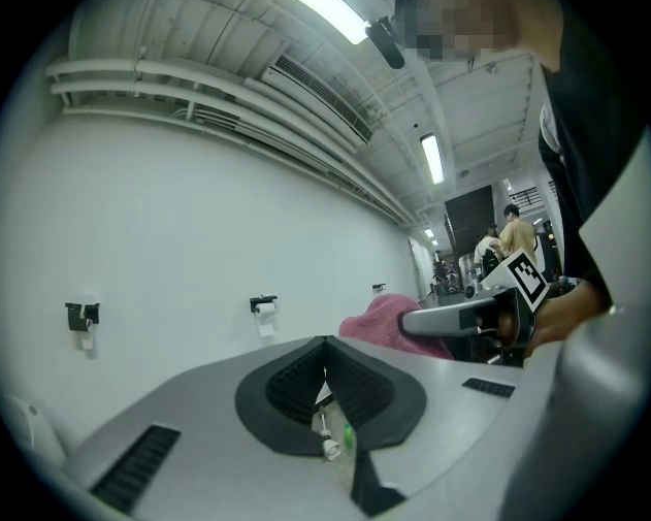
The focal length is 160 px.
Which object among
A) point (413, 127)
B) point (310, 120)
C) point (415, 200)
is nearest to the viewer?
point (310, 120)

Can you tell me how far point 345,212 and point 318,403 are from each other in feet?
7.457

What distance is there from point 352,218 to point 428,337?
2.283m

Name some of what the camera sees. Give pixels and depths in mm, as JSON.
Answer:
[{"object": "pink cloth", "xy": [391, 322], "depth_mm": 156}]

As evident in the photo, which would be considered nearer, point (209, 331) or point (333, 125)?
point (209, 331)

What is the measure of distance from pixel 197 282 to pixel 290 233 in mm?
849

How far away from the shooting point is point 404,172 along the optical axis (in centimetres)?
237.1

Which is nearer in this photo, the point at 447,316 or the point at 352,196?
the point at 447,316

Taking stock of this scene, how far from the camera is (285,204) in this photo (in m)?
1.435

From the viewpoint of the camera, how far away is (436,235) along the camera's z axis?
435.9 centimetres

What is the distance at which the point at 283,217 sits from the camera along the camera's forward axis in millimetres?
1378

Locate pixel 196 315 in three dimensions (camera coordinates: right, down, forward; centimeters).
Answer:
(-75.7, 32.5, 73.4)

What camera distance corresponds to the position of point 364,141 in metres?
1.485

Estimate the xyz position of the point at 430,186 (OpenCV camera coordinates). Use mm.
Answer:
(2092, -1469, 2598)

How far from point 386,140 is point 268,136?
1531mm

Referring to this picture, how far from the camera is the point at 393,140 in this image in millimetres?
1734

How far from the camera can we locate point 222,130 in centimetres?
98.4

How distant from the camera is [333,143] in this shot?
4.603 ft
